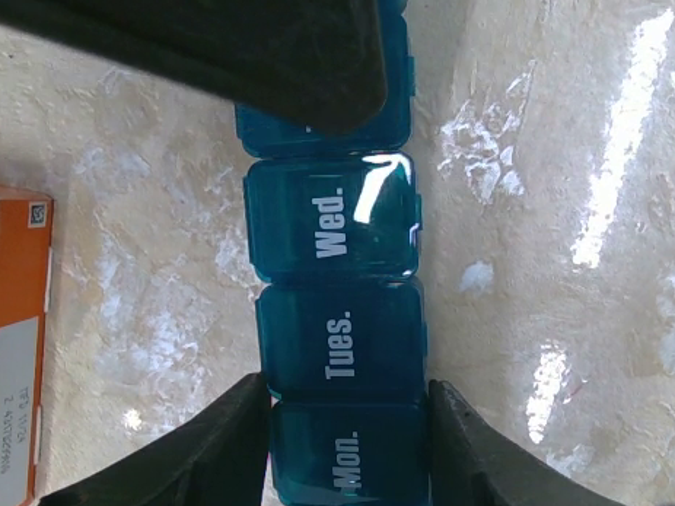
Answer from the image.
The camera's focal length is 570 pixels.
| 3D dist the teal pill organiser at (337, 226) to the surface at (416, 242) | 1.8cm. |
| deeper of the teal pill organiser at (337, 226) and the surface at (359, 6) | The teal pill organiser at (337, 226). |
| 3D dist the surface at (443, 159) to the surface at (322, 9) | 7.9cm. |
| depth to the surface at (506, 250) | 14.4cm. |
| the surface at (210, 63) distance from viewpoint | 6.5cm. |
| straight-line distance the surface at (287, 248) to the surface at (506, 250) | 5.6cm. |
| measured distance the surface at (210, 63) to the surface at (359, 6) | 2.2cm. |
